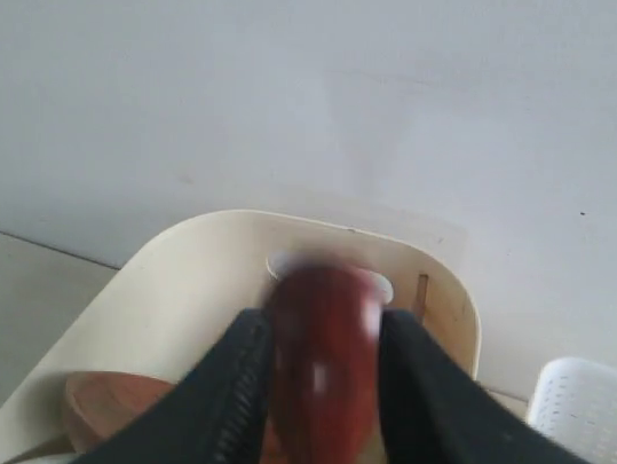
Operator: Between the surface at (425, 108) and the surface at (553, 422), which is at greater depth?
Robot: The surface at (553, 422).
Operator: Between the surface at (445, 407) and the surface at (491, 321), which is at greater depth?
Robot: The surface at (491, 321).
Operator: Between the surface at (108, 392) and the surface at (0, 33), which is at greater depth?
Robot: The surface at (0, 33).
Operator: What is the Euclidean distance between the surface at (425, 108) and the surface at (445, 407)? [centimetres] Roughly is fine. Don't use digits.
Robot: Twenty centimetres.
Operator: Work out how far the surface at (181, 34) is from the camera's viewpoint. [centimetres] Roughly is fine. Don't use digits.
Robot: Twenty-nine centimetres.
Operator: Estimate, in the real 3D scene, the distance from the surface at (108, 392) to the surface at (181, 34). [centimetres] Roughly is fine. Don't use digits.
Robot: Eighteen centimetres.
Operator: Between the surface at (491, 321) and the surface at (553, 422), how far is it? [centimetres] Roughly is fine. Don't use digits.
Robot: Six centimetres.
